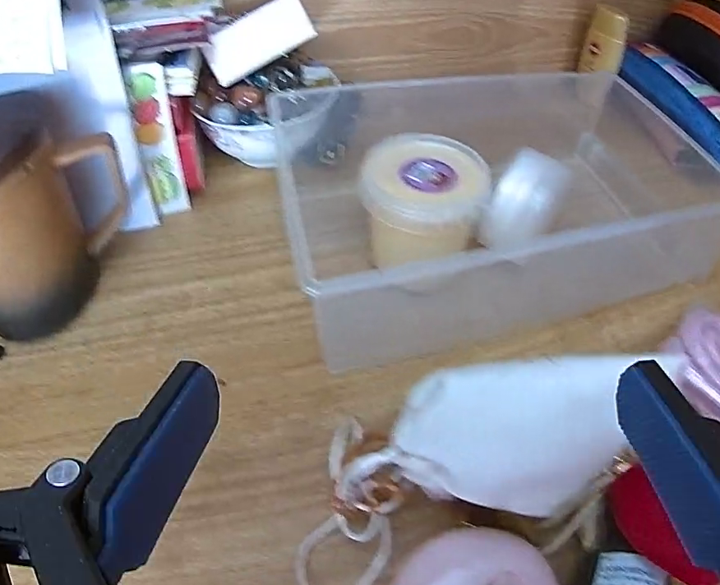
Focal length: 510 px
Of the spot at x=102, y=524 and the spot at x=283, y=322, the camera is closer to the spot at x=102, y=524.
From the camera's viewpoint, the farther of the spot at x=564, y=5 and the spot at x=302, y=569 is the spot at x=564, y=5.
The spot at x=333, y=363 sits 24.2 centimeters from the camera.
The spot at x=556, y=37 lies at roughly 41.8 centimeters from the camera.
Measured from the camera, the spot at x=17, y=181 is 19.4 centimeters away.
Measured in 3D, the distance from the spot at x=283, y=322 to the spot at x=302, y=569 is 13.2 centimeters.
